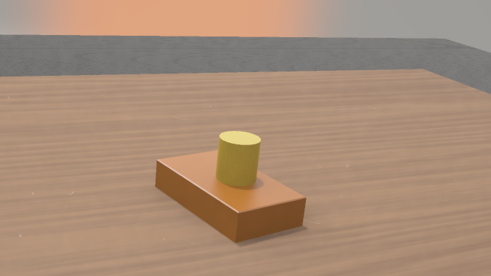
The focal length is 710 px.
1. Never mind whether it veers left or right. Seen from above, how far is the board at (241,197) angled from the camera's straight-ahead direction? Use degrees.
39
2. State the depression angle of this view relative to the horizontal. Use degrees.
18
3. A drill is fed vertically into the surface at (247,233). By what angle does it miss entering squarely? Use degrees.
90
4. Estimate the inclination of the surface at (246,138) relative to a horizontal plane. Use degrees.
0
